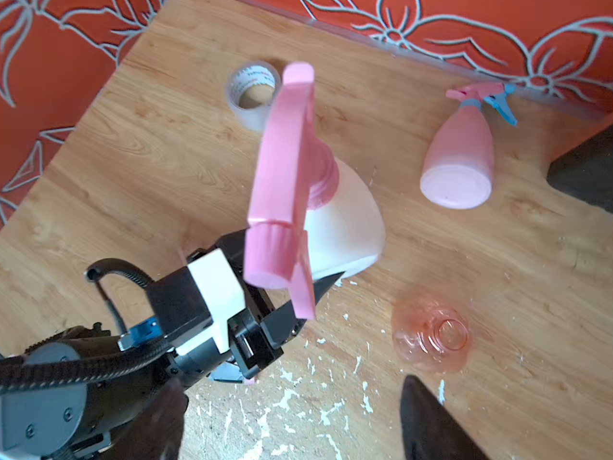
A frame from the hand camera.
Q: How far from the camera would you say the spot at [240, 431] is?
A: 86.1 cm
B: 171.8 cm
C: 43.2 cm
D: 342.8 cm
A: C: 43.2 cm
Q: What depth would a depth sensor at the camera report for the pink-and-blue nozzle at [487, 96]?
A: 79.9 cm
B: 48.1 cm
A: B: 48.1 cm
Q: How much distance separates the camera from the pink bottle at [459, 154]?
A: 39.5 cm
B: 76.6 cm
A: A: 39.5 cm
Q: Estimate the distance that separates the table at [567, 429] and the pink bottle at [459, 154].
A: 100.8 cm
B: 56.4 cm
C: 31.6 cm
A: C: 31.6 cm
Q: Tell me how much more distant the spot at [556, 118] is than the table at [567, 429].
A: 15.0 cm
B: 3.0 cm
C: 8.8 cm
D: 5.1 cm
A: C: 8.8 cm
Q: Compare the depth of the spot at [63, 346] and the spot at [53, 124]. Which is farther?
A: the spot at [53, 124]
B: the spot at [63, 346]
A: A: the spot at [53, 124]
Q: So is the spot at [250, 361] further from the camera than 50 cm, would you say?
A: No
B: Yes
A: A: No
